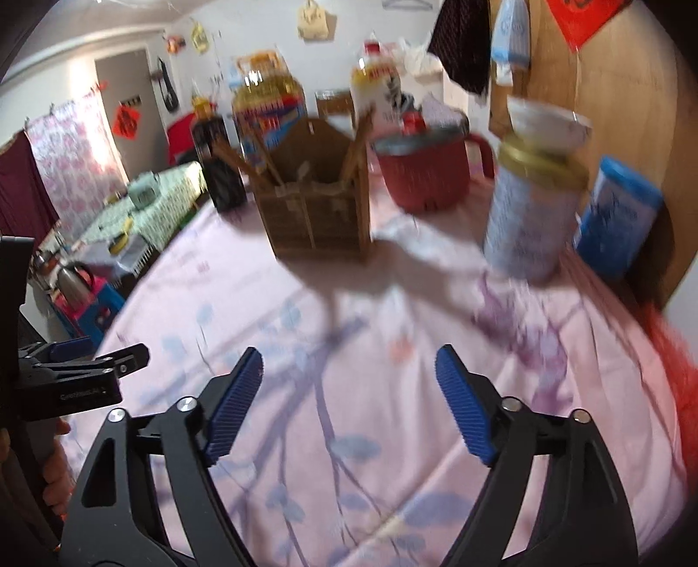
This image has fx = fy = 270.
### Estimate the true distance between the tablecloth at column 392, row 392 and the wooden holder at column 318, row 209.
23.0 centimetres

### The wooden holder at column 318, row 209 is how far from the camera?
32.9 centimetres

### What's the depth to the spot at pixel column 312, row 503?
16.8 centimetres

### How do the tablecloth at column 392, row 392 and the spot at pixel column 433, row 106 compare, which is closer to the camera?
the tablecloth at column 392, row 392

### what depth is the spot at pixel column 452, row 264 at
35.7 centimetres

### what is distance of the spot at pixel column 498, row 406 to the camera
7.0 centimetres

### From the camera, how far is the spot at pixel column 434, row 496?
16.1 centimetres

